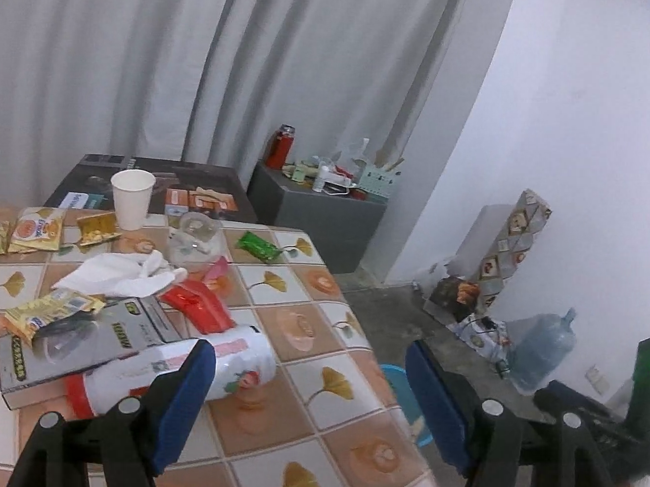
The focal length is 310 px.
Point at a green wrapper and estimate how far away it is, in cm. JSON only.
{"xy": [260, 245], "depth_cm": 52.1}
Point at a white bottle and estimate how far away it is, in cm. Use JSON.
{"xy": [238, 362], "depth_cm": 27.3}
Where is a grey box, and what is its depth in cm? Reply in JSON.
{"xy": [84, 347], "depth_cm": 24.1}
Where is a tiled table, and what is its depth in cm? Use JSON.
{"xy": [307, 456], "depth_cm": 26.0}
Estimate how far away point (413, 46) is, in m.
1.172
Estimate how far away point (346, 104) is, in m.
1.282
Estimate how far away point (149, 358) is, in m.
0.235
